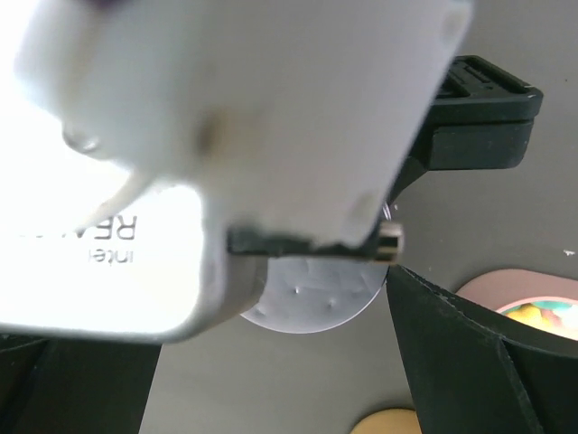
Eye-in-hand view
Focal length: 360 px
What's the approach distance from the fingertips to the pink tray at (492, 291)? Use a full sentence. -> Measured along the approach axis, the fingertips are short of the pink tray at (492, 291) by 1.2 centimetres.
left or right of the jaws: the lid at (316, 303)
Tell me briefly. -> Measured against the claw, the lid at (316, 303) lies right.
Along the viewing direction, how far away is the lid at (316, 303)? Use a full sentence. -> The lid at (316, 303) lies at roughly 15.4 centimetres from the camera.
